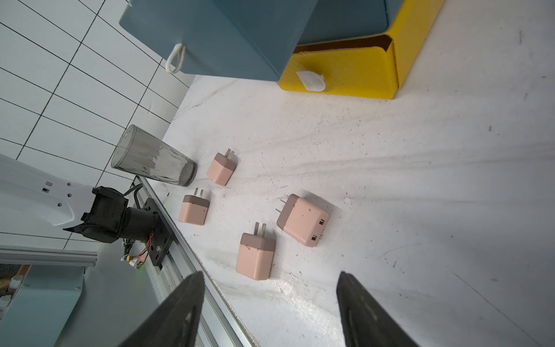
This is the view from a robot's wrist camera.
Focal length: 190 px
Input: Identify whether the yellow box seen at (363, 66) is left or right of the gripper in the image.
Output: right
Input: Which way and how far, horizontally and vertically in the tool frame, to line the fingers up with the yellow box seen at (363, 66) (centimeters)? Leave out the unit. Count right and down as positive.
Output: [9.2, -9.0]
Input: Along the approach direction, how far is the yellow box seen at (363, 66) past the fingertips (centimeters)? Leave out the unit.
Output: 16.0
